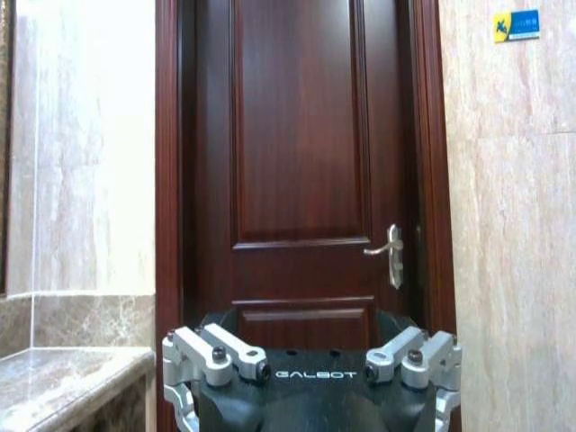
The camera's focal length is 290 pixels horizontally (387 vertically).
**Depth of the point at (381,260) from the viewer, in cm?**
around 91.5cm

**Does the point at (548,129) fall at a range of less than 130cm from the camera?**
yep

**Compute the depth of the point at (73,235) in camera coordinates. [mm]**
around 869mm

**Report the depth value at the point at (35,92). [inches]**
around 35.8in

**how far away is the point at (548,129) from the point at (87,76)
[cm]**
around 138.0cm

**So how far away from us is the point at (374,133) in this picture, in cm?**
around 94.4cm

